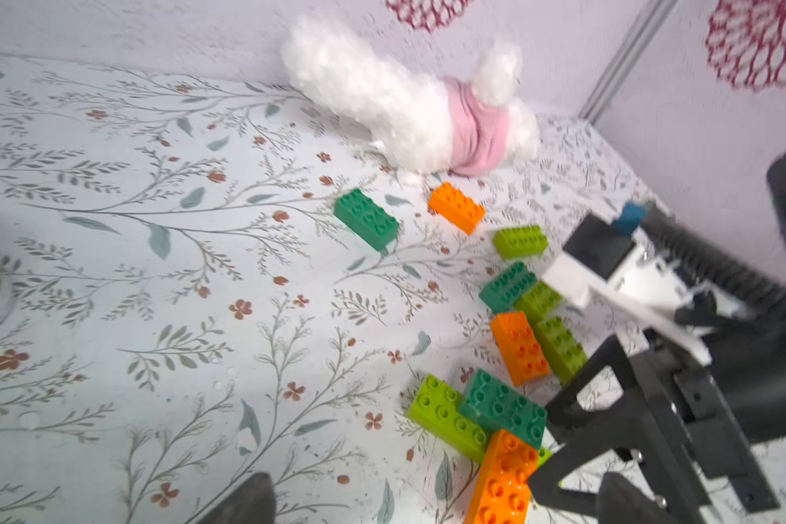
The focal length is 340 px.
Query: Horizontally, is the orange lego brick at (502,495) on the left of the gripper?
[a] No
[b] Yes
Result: [a]
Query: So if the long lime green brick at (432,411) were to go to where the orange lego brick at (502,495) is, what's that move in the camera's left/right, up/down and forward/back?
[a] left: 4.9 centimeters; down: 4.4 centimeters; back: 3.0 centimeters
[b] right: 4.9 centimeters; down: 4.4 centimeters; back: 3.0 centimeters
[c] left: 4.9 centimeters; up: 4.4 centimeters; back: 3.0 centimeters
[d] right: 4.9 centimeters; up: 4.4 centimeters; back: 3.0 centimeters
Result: [b]
